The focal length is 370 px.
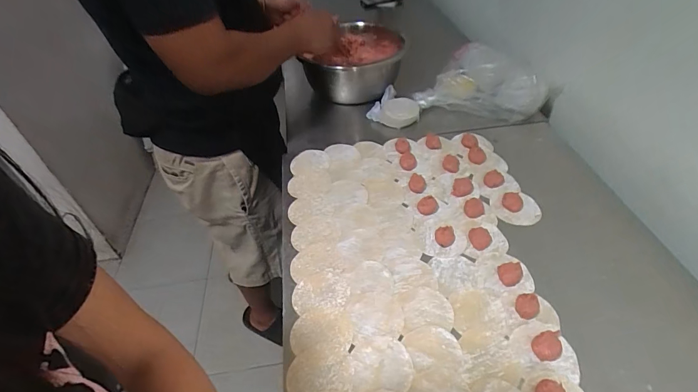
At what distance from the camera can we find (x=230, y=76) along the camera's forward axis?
0.759 metres

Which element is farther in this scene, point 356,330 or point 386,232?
point 386,232

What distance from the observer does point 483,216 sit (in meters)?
0.647

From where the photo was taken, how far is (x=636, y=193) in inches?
24.73

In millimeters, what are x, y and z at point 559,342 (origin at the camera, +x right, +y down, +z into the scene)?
(268, 187, 472)

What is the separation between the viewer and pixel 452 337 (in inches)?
19.61

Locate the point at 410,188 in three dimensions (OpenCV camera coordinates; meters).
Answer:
(0.116, -0.015, 0.701)

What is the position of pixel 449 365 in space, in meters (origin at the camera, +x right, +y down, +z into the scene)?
(0.129, 0.217, 0.473)

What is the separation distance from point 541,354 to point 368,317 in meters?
0.224

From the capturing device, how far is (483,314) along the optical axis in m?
0.519

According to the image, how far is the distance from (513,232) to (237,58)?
58.6 cm

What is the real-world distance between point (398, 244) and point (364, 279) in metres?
0.089

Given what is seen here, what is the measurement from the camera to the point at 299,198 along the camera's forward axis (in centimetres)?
70.9

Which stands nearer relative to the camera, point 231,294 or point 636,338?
point 636,338

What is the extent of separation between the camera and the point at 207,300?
147.7 cm

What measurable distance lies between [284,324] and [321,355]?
72 mm

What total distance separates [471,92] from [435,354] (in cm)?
58.5

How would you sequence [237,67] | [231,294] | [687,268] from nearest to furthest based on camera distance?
[687,268] → [237,67] → [231,294]

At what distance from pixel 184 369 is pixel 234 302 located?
1199 millimetres

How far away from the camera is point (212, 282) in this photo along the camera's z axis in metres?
1.512

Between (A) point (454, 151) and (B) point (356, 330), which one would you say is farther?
(A) point (454, 151)

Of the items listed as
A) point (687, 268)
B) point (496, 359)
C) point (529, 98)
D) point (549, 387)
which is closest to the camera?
point (549, 387)

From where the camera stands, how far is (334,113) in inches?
41.91
